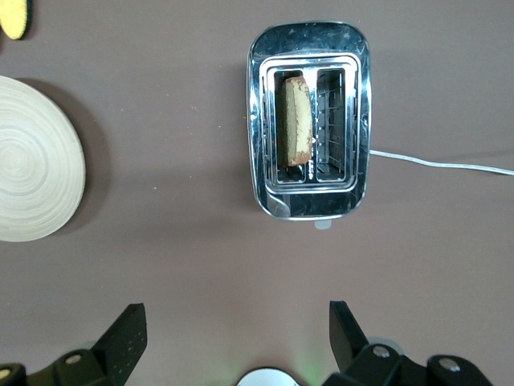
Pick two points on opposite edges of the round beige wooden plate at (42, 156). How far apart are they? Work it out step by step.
Physical span ≈ 25.9 cm
Edges: (42, 95), (42, 236)
Span in pixels = 236 - 95 = 141 px
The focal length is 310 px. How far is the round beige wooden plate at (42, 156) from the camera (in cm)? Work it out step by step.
Depth = focal length * physical span / span in pixels = 310 * 25.9 / 141 = 56.9 cm
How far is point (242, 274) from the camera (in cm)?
63.6
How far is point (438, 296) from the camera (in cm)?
63.5
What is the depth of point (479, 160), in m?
0.570
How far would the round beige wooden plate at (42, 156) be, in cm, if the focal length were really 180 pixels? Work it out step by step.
Depth = focal length * physical span / span in pixels = 180 * 25.9 / 141 = 33.1 cm
